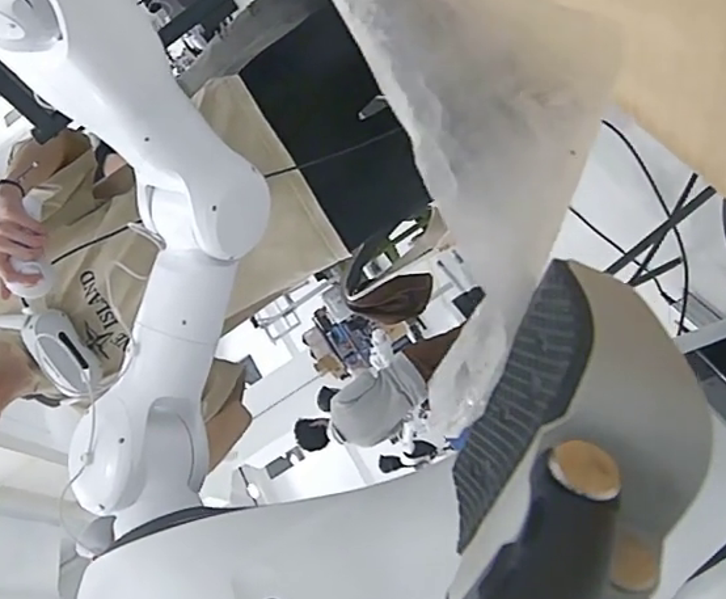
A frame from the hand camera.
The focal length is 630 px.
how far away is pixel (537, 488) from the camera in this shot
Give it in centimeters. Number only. 8.0
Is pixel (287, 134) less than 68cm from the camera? no
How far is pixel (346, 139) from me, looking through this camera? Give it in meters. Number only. 0.958
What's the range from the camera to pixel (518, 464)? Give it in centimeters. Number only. 9.2
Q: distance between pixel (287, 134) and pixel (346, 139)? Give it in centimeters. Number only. 9.1
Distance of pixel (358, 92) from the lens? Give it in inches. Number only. 37.8
